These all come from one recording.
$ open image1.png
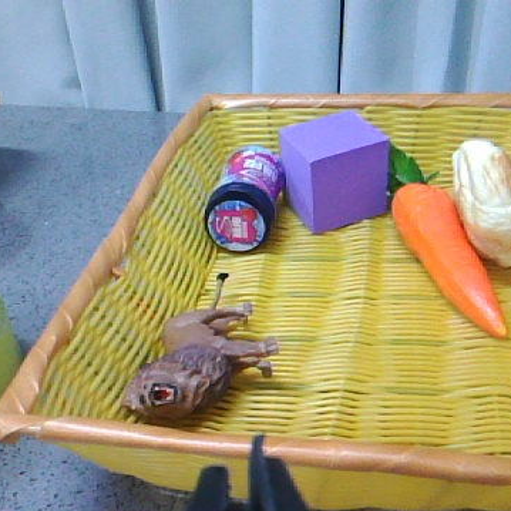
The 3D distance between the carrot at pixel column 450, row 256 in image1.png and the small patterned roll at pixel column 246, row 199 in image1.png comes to 13.6 centimetres.
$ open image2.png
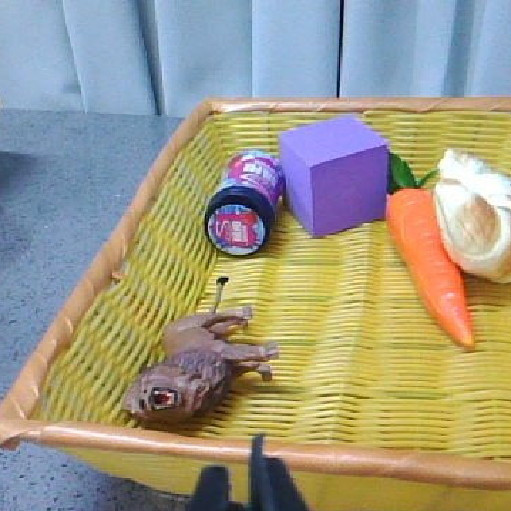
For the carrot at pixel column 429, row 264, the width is 2.7 centimetres.
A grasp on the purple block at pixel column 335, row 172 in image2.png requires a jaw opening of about 7.6 centimetres.
